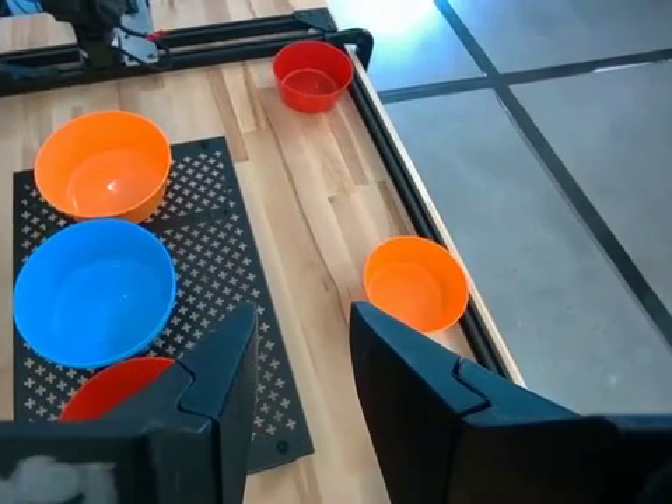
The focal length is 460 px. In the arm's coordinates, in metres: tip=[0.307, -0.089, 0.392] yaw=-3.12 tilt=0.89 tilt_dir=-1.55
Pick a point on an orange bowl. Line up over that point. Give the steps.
Orange bowl: pixel (102, 158)
Going straight down, the gripper lands at: (284, 458)
Gap right in the picture: about -0.178 m
Gap up in the picture: about 0.267 m
Picture right, in the arm's axes = (cos(yaw), sin(yaw)) = (cos(-3.12), sin(-3.12)) = (-1.000, -0.022)
Picture up, in the arm's axes = (-sin(yaw), cos(yaw)) = (0.022, -1.000)
Move = gap right * picture right + gap up * picture up = -0.178 * (-1.000, -0.022) + 0.267 * (0.022, -1.000) = (0.184, -0.263) m
Target = tip + move = (0.307, -0.089) + (0.184, -0.263) = (0.491, -0.352) m
Length of the move = sqrt(0.184^2 + (-0.263)^2) = 0.321 m
Lined up to begin with (within 0.02 m)? 0.321 >= 0.02, so no
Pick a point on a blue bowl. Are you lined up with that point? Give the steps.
Blue bowl: pixel (94, 294)
Going straight down, the gripper lands at: (284, 458)
Gap right in the picture: about -0.157 m
Gap up in the picture: about 0.120 m
Picture right, in the arm's axes = (cos(yaw), sin(yaw)) = (cos(-3.12), sin(-3.12)) = (-1.000, -0.022)
Picture up, in the arm's axes = (-sin(yaw), cos(yaw)) = (0.022, -1.000)
Move = gap right * picture right + gap up * picture up = -0.157 * (-1.000, -0.022) + 0.120 * (0.022, -1.000) = (0.160, -0.117) m
Target = tip + move = (0.307, -0.089) + (0.160, -0.117) = (0.467, -0.206) m
Length of the move = sqrt(0.160^2 + (-0.117)^2) = 0.198 m
Lined up (within 0.02 m)? 0.198 >= 0.02, so no
